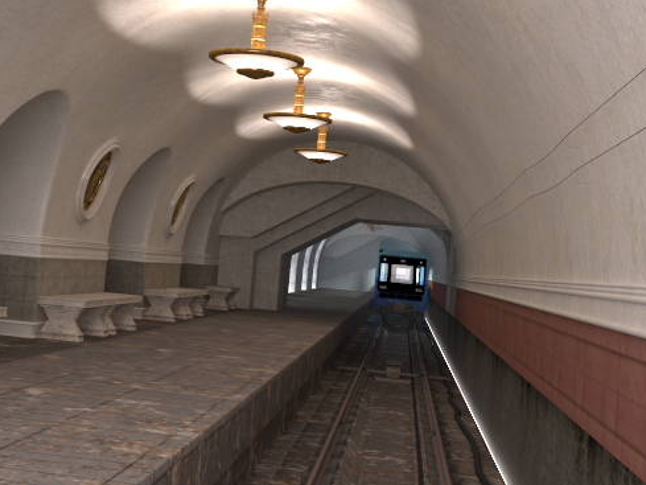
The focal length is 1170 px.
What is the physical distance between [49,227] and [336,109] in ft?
26.0

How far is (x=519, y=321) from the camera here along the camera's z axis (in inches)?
483

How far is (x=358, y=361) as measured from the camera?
2874cm

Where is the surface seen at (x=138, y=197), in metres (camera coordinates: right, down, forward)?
(-3.18, -0.77, 19.97)

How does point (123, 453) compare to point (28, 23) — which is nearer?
point (123, 453)

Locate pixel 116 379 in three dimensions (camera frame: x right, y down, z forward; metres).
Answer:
(-1.85, 1.24, 10.52)

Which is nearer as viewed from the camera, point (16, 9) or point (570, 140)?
point (570, 140)

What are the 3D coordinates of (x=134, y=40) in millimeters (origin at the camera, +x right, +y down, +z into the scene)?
(-2119, -2270, 12937)

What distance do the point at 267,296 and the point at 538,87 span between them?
68.6ft

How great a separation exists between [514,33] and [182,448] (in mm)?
3590

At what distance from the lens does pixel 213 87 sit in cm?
1713

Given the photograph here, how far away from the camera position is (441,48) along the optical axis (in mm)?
11253

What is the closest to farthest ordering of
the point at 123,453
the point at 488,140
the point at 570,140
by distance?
the point at 123,453 → the point at 570,140 → the point at 488,140

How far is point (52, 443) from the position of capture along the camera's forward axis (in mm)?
6899

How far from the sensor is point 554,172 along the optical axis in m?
9.02

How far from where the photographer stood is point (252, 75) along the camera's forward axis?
12.0m

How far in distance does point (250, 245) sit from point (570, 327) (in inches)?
782

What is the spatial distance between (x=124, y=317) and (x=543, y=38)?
1082 cm

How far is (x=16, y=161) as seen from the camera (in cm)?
1399

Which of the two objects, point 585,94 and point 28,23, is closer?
point 585,94

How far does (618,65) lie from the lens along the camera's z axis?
5898mm

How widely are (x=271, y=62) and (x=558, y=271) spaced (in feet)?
13.0

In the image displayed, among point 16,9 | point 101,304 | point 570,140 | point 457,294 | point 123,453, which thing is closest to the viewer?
point 123,453
